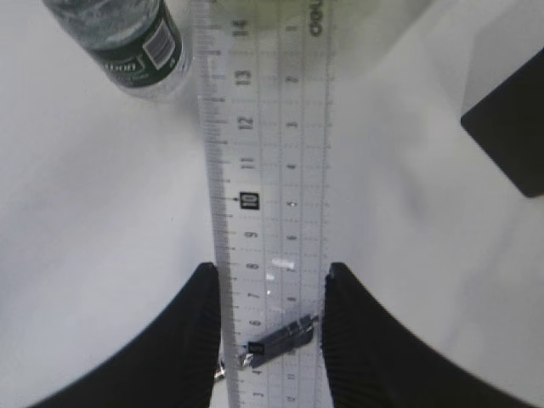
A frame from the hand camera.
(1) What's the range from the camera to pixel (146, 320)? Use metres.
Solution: 0.292 m
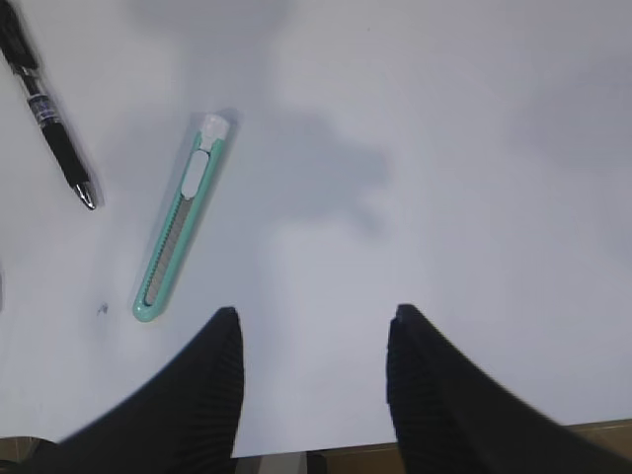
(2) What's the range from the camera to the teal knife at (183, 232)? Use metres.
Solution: 0.285 m
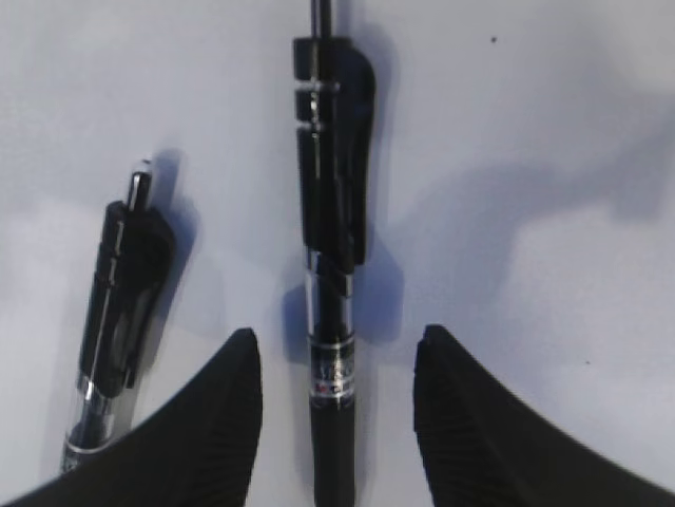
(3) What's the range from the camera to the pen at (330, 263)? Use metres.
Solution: 0.113 m
